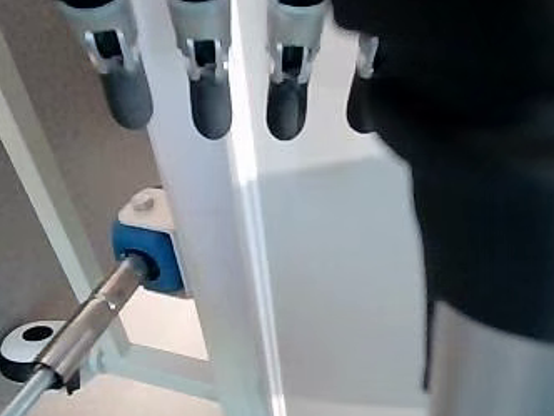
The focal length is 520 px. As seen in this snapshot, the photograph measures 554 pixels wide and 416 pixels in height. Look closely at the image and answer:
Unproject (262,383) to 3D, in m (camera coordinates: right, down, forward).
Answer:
(-0.008, 0.095, 0.274)

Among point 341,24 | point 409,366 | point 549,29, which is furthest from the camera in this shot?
point 409,366

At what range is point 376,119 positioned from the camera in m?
0.070

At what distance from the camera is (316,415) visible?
275 mm

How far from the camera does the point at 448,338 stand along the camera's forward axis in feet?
0.238

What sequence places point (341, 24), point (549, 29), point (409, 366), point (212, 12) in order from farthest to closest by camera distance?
1. point (409, 366)
2. point (212, 12)
3. point (341, 24)
4. point (549, 29)

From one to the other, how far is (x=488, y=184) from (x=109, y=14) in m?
0.101

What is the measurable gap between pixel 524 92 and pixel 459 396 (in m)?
0.044

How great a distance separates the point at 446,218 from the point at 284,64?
108 millimetres

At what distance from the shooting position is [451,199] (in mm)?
63

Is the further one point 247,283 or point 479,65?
point 247,283

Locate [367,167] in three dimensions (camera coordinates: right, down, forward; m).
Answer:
(0.031, -0.013, 0.187)

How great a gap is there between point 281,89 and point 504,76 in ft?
0.401

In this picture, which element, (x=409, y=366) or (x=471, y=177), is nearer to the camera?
(x=471, y=177)

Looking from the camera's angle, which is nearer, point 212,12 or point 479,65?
point 479,65

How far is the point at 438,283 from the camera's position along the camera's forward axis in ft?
0.232

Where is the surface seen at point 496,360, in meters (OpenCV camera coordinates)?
(0.029, 0.020, 0.068)

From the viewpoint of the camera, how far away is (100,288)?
0.305 meters

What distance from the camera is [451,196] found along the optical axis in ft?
0.205

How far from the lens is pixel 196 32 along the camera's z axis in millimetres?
160

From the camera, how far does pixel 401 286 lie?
0.686 feet

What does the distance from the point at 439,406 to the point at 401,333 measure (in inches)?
5.81
